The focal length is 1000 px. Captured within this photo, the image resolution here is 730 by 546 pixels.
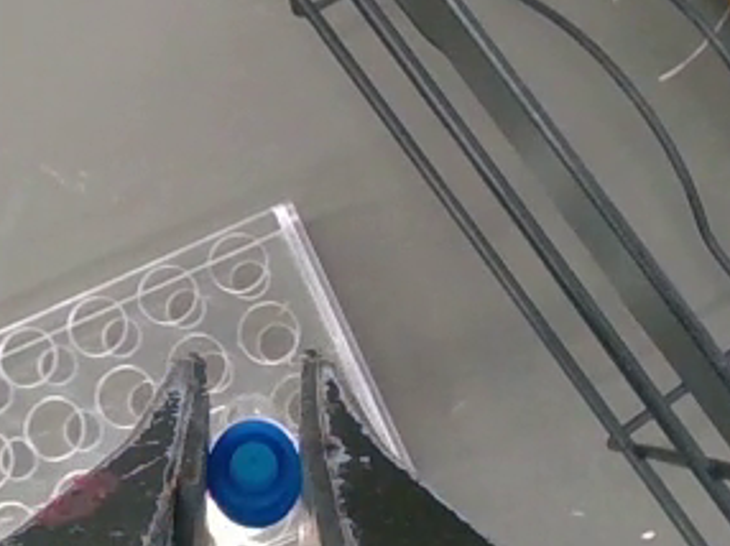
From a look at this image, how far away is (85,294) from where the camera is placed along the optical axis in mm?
276

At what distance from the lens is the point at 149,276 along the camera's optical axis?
0.277 metres

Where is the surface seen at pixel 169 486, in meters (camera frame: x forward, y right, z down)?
(0.095, -0.019, 0.020)

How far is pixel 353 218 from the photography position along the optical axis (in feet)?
0.920

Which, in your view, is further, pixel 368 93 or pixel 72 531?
pixel 368 93

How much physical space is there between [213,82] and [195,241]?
0.047 meters

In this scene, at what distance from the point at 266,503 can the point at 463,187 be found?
0.548ft

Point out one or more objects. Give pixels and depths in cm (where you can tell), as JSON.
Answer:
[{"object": "clear plastic tube rack", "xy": [21, 419]}, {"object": "blue-capped test tube", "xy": [253, 470], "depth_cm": 12.9}]

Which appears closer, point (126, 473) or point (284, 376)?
point (126, 473)

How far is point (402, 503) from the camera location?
9.3 centimetres

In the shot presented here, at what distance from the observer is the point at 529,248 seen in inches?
11.00

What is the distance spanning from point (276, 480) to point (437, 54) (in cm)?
18.4

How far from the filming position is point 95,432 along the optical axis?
10.50 inches

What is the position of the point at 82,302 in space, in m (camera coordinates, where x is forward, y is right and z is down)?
(0.275, -0.079, 0.008)

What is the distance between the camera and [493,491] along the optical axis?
0.881 ft

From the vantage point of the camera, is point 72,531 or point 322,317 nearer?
point 72,531

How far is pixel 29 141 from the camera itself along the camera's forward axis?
0.928 feet
